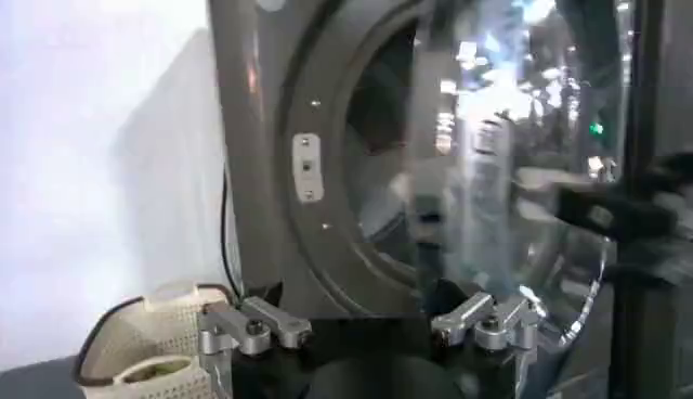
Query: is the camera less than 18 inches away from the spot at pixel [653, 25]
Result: No
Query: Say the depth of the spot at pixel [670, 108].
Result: 23.5 inches
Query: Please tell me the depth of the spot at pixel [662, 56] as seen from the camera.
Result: 23.2 inches
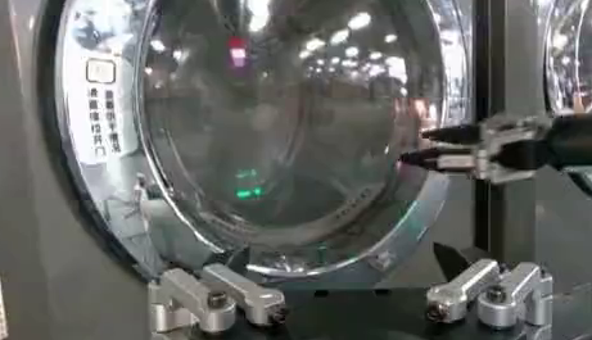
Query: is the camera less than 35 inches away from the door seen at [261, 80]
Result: Yes
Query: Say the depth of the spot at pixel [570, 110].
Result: 28.4 inches
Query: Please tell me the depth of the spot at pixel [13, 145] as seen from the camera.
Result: 15.7 inches
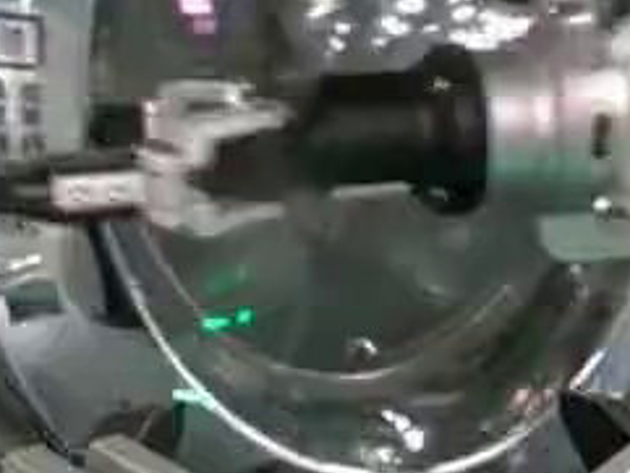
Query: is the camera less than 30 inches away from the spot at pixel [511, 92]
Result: Yes
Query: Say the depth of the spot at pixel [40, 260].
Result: 16.0 inches
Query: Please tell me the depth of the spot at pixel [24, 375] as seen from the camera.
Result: 16.3 inches
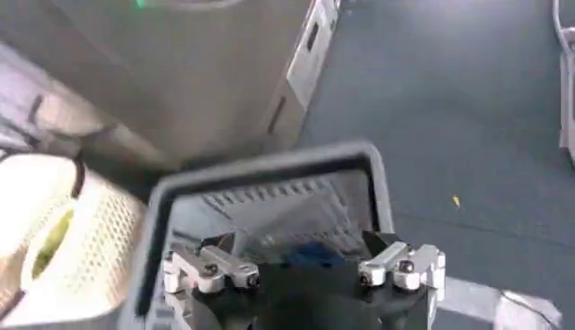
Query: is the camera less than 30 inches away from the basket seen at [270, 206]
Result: Yes
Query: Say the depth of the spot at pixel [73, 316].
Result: 18.9 inches
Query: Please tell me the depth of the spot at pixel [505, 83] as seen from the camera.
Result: 19.0 inches
